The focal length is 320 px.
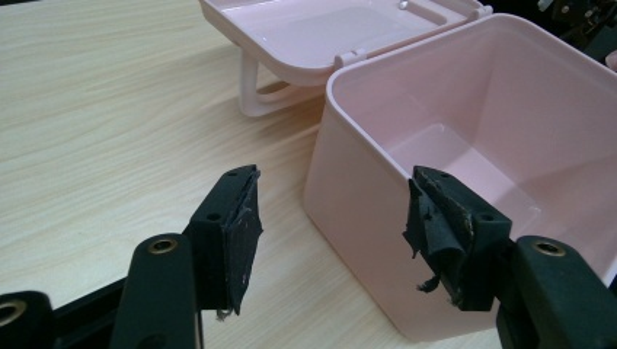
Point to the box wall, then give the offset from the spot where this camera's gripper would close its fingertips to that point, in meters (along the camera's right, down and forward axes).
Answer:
[502, 109], offset (0.178, -0.070, 0.189)

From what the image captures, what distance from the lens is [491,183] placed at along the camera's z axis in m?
0.321

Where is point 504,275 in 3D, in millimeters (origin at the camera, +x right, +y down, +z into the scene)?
(43, 22, 69)

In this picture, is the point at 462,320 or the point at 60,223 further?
the point at 60,223

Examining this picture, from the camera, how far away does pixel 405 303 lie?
0.200 metres

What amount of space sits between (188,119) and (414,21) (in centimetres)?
24.0

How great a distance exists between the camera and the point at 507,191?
1.045 ft

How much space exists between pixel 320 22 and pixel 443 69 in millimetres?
120

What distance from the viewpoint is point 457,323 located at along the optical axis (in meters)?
0.169

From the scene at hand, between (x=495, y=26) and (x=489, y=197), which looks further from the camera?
(x=489, y=197)

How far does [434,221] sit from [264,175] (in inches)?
8.47

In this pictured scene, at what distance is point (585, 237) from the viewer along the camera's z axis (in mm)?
276

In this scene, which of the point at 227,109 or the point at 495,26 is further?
the point at 227,109

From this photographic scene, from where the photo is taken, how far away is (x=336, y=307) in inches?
9.07

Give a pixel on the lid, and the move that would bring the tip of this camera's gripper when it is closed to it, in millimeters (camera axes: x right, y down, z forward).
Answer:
[328,28], offset (8, -143, 177)

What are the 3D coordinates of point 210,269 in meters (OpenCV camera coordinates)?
(-0.023, 0.022, 0.073)

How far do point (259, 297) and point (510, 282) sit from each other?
0.189 m

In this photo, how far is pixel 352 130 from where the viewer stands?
16.1cm

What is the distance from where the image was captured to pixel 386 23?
30.7 centimetres
